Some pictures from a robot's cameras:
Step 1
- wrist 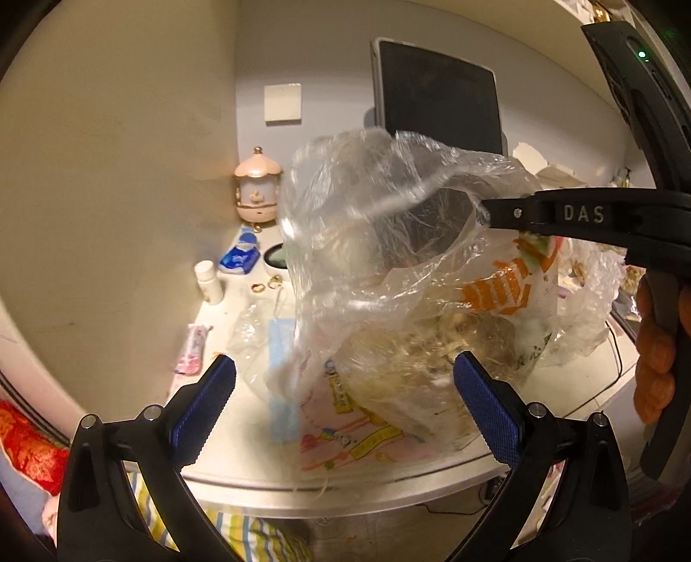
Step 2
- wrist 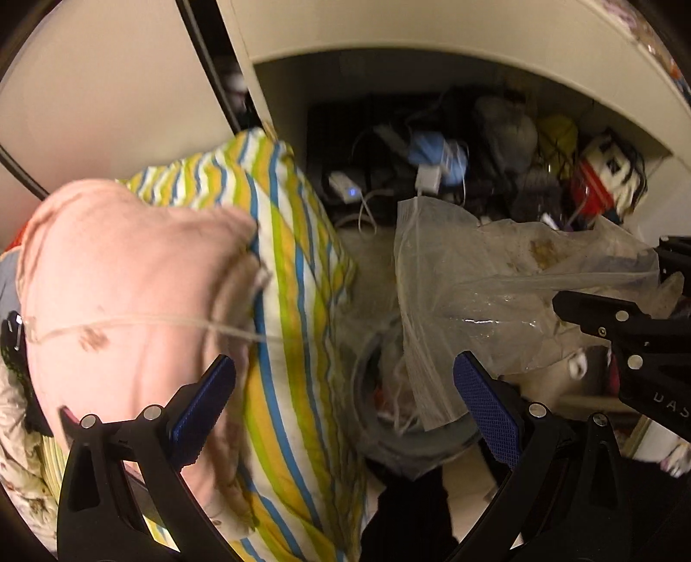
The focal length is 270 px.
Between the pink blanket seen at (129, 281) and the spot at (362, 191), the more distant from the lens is the spot at (362, 191).
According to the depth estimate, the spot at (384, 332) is 38.6 centimetres from the camera.
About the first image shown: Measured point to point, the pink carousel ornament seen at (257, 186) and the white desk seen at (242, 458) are 49.7 centimetres apart.
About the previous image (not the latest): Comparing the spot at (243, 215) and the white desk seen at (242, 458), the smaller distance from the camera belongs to the white desk seen at (242, 458).
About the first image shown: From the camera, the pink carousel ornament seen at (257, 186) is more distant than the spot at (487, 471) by 32.4 centimetres.
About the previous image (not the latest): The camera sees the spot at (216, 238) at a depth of 44.1 centimetres.
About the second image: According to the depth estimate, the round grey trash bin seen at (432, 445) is 30.9 centimetres from the camera.
